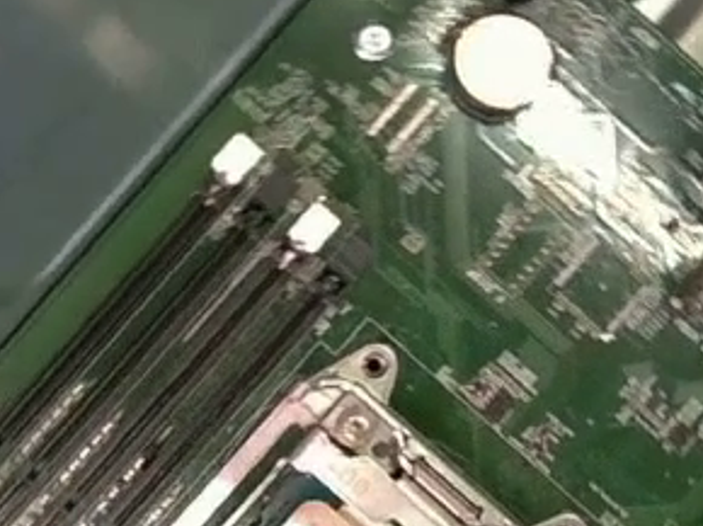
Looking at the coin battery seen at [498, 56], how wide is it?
approximately 2.3 centimetres
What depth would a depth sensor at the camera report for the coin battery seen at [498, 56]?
approximately 20.2 centimetres
